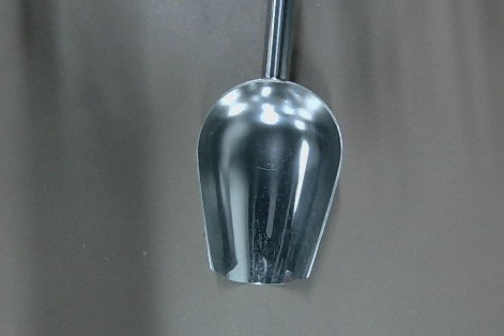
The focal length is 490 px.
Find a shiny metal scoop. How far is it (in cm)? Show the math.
Location: (270, 149)
Edges: (213, 107), (327, 107)
Span in the image = 327 − 213 = 114 px
True span ≈ 7.5 cm
Distance = focal length × true span / span in the image = 490 × 7.5 / 114 = 32.2 cm
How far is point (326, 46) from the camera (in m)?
0.37
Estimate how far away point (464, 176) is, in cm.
37.8
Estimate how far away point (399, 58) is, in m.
0.38
